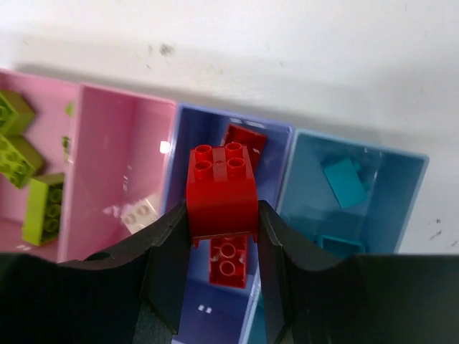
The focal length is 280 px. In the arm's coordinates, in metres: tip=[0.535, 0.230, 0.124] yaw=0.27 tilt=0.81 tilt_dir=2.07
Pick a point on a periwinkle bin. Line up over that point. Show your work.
Periwinkle bin: at (197, 301)
Going straight down, the gripper lands at: (224, 206)
Error right in the image ≈ -0.046 m
Error up in the image ≈ -0.103 m
Image right, in the arm's axes = (cos(yaw), sin(yaw)) = (cos(0.27), sin(0.27)) = (0.964, 0.267)
Image up, in the arm's axes = (-sin(yaw), cos(yaw)) = (-0.267, 0.964)
Move = error right × image right + error up × image up = -0.046 × (0.964, 0.267) + (-0.103) × (-0.267, 0.964) = (-0.017, -0.112) m
Goal = tip + move = (0.535, 0.230) + (-0.017, -0.112) = (0.518, 0.118) m
Length of the move = √((-0.017)² + (-0.112)²) = 0.113 m
Lined up before the move (within 0.02 m)? 0.113 ≥ 0.02, so no
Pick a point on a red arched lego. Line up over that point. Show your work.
Red arched lego: at (221, 188)
Going straight down, the gripper lands at: (224, 206)
Error right in the image ≈ 0.002 m
Error up in the image ≈ 0.012 m
Image right, in the arm's axes = (cos(yaw), sin(yaw)) = (cos(0.27), sin(0.27)) = (0.964, 0.267)
Image up, in the arm's axes = (-sin(yaw), cos(yaw)) = (-0.267, 0.964)
Move = error right × image right + error up × image up = 0.002 × (0.964, 0.267) + 0.012 × (-0.267, 0.964) = (-0.001, 0.012) m
Goal = tip + move = (0.535, 0.230) + (-0.001, 0.012) = (0.534, 0.242) m
Length of the move = √((-0.001)² + 0.012²) = 0.012 m
Lined up before the move (within 0.02 m)? 0.012 < 0.02, so yes
